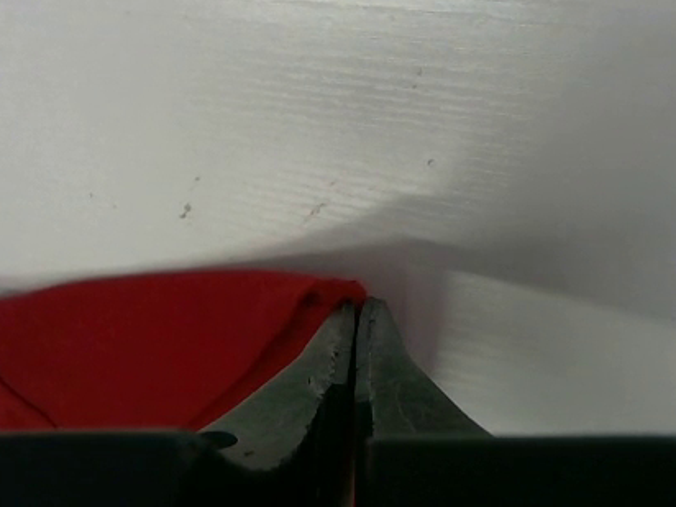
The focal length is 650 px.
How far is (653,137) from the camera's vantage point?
123 millimetres

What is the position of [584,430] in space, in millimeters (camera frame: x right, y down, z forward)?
(63, 45, 162)

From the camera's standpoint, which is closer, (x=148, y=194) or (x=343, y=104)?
(x=343, y=104)

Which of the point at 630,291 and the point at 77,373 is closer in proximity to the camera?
the point at 630,291

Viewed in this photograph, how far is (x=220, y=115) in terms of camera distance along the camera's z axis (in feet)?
0.561

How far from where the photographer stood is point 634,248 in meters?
0.135

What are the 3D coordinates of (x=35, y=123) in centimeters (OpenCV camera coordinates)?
(-9.4, -4.1, 20.7)

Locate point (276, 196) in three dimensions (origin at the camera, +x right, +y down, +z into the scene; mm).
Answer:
(-16, -15, 175)

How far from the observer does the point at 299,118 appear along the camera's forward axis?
6.31 inches

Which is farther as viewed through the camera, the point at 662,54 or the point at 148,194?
the point at 148,194

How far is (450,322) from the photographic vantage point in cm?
16.7

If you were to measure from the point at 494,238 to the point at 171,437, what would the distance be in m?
0.124

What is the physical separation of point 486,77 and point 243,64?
0.062m

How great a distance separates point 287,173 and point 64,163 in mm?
83

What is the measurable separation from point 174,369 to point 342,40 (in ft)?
0.378

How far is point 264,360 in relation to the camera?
0.614ft

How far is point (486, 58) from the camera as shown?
13.2 centimetres

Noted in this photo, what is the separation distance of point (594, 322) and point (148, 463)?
5.23 inches

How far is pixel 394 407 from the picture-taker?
85mm

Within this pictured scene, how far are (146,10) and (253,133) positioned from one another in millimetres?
42

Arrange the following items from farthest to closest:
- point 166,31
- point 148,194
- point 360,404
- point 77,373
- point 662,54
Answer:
point 77,373 > point 148,194 > point 166,31 > point 662,54 > point 360,404

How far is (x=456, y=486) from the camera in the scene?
0.032 metres

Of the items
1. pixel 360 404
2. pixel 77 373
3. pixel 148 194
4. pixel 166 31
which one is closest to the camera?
pixel 360 404
